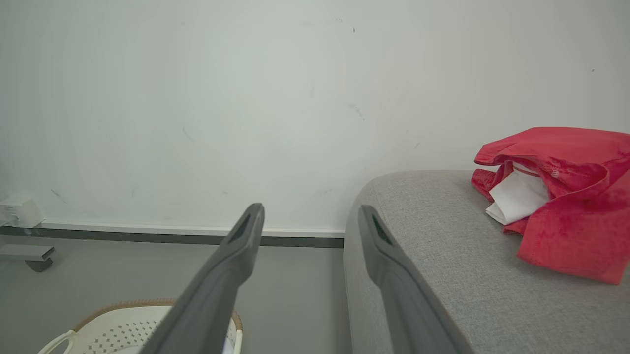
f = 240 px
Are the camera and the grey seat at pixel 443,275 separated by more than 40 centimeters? No.
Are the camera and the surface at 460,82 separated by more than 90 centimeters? No.
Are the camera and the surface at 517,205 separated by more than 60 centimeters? No.
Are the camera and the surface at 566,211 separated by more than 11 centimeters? Yes.
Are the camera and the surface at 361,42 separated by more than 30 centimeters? Yes.
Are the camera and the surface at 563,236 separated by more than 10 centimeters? Yes.
